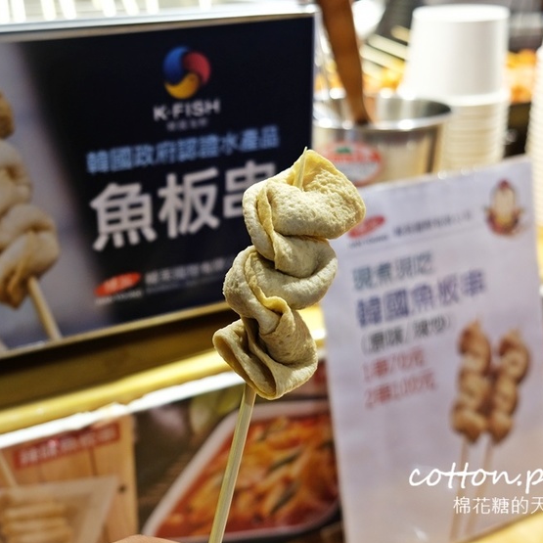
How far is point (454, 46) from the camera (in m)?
0.610
